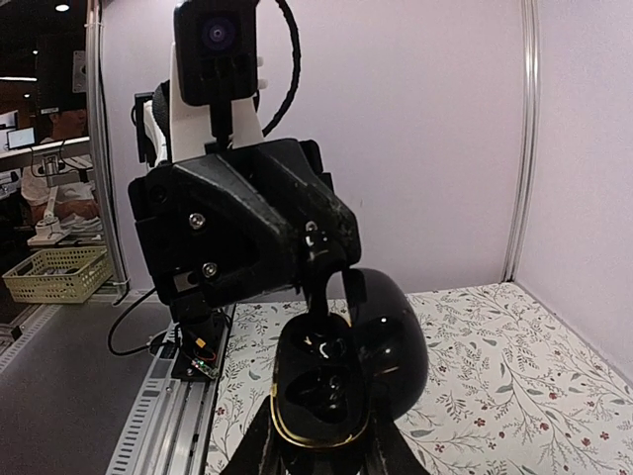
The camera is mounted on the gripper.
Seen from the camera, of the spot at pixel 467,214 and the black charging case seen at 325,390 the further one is the spot at pixel 467,214.
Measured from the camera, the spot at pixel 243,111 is 16.3 centimeters away.
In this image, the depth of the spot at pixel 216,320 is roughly 61.8 centimeters.
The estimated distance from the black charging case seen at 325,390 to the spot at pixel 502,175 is 85.4 centimeters.
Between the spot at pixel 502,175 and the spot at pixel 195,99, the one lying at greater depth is the spot at pixel 502,175.
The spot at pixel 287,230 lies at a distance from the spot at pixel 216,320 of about 58.0 centimeters.
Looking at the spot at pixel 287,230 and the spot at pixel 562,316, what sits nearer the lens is the spot at pixel 287,230.
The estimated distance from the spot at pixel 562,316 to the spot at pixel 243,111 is 80.4 centimeters.
